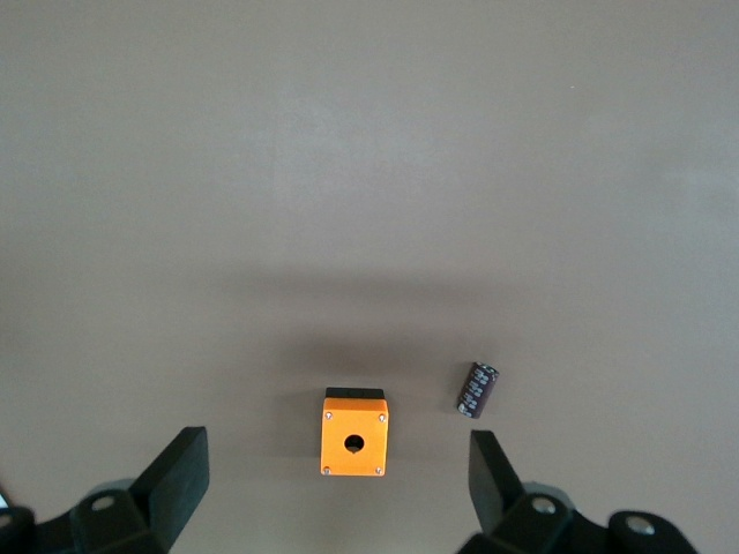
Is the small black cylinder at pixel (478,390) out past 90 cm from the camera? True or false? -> false
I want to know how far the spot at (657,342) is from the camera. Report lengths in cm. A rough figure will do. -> ~56 cm
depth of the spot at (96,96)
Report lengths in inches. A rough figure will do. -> ~19 in
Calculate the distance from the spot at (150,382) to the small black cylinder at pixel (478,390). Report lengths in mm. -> ~392 mm
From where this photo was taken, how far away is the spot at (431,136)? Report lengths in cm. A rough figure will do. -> ~50 cm
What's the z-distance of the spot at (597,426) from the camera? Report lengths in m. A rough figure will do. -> ~0.57 m
